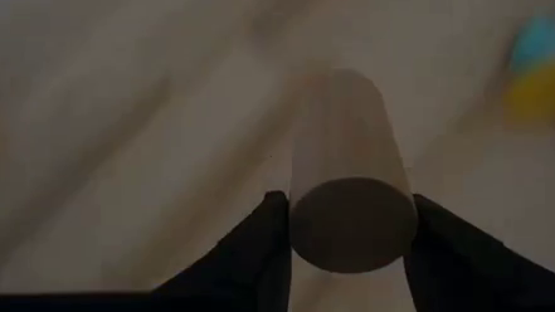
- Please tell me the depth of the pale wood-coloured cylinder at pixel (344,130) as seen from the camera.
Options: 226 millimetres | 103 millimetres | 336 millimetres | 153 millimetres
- 103 millimetres
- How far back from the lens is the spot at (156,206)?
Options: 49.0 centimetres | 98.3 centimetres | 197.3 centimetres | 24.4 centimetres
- 24.4 centimetres
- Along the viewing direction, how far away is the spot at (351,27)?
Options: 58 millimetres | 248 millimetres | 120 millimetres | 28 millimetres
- 248 millimetres
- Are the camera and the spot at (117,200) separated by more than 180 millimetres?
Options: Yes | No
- Yes
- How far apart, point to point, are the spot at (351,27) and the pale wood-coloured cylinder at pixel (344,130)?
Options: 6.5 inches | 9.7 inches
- 6.5 inches
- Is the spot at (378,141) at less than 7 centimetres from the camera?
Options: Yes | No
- No
